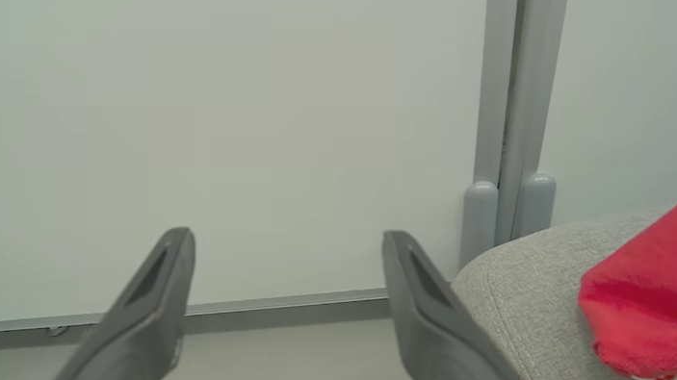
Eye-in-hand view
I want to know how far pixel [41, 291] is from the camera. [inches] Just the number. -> 24.6
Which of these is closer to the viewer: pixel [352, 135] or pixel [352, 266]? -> pixel [352, 135]
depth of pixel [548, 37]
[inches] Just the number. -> 20.7
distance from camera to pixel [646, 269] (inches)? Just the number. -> 9.2
